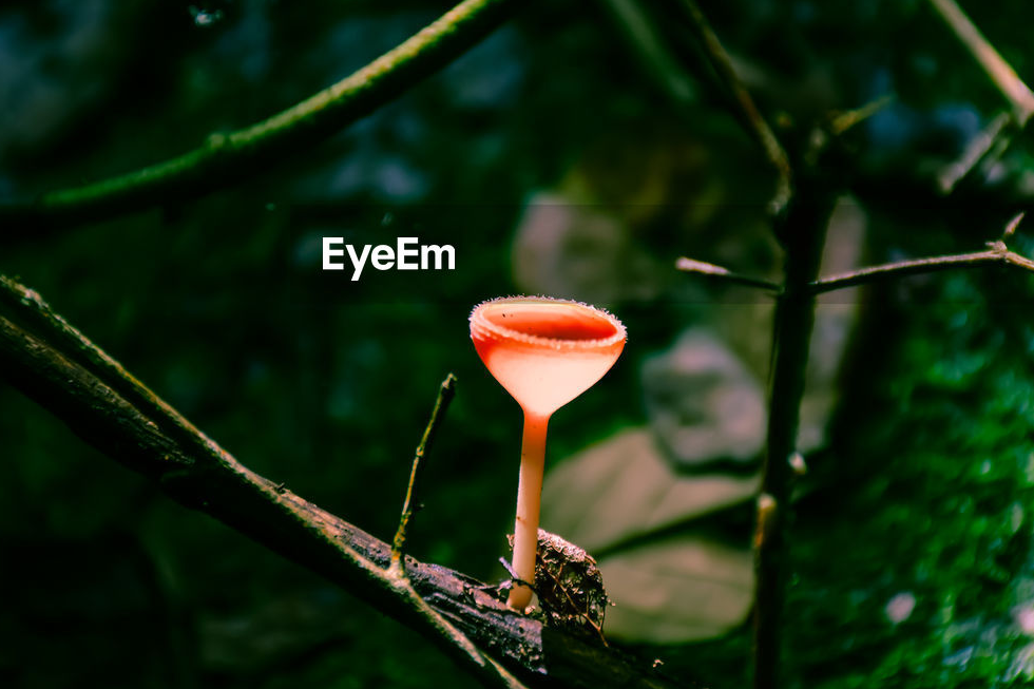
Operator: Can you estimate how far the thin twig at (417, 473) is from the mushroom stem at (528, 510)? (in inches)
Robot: 0.8 in
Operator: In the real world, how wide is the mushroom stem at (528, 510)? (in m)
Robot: 0.004 m
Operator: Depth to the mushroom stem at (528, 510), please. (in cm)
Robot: 14.6 cm
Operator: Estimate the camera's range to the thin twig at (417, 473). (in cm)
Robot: 14.2 cm
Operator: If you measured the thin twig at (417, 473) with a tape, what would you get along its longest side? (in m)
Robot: 0.032 m
